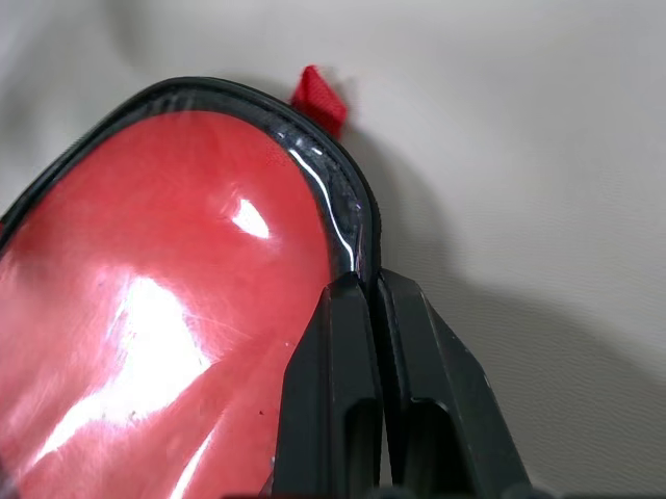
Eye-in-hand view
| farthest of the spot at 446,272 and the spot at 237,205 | The spot at 237,205 |
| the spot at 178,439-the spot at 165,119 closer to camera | The spot at 178,439 |
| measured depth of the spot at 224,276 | 12.2 cm |
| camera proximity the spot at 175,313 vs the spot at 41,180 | The spot at 175,313 |
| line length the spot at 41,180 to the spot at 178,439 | 13.2 cm |
